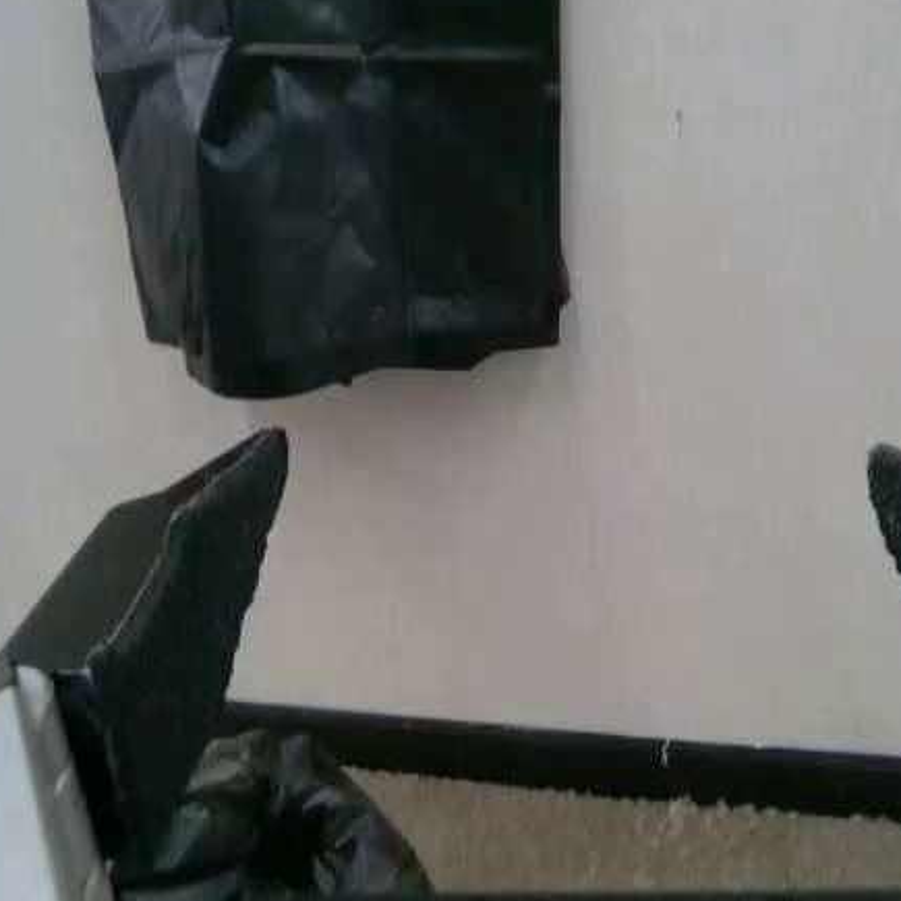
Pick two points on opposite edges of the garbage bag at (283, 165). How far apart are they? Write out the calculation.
True size ≈ 26.8 cm
Opposite edges: (118, 170), (559, 159)
Size in pixels = √((559 − 118)² + (170 − 159)²) = 441 px
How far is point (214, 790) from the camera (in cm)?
31.0
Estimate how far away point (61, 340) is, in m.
0.54
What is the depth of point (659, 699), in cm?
57.8
